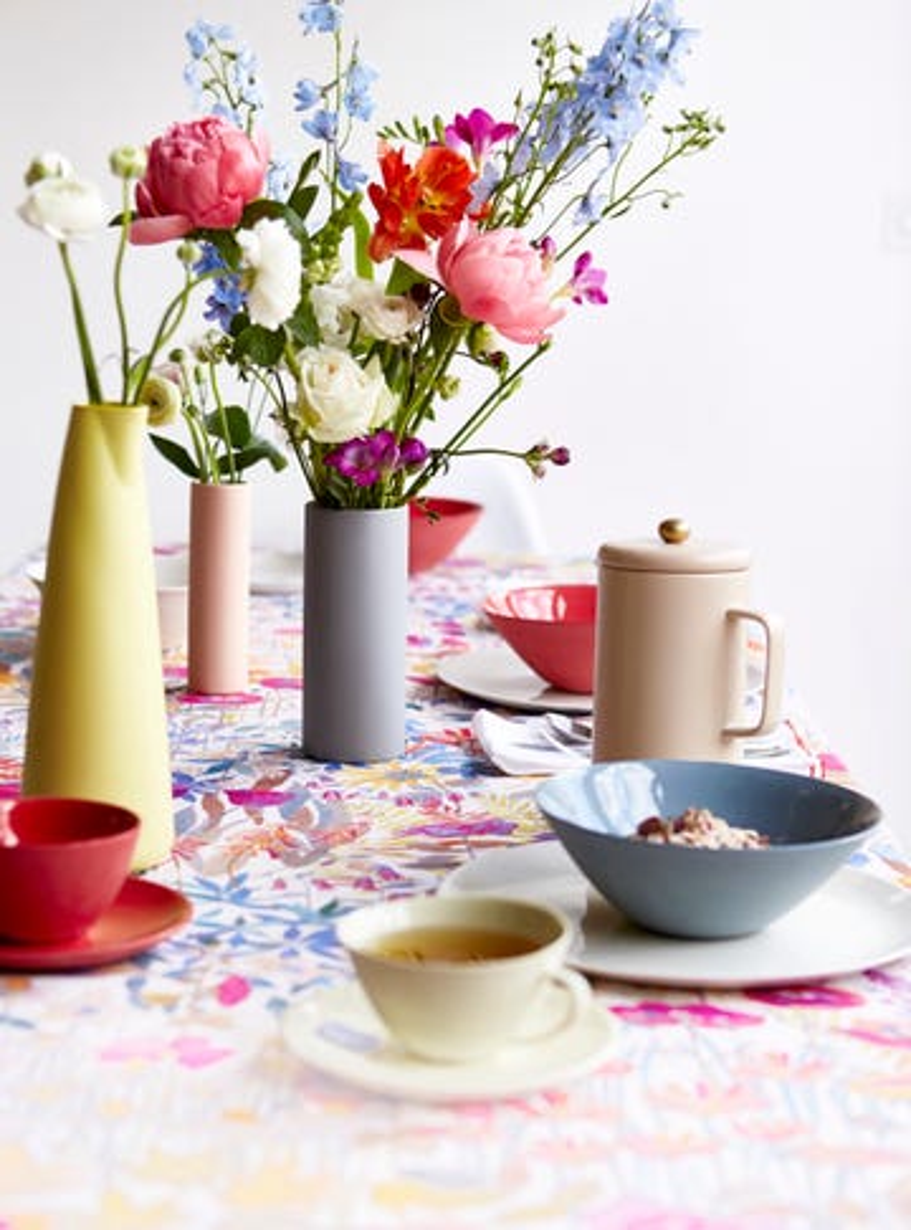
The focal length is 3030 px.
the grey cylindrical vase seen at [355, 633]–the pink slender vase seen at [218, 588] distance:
0.7 feet
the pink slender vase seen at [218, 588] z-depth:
7.1 feet
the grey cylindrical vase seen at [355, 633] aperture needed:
0.2 feet
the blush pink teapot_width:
0.4 feet
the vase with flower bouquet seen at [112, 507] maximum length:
1.3 feet
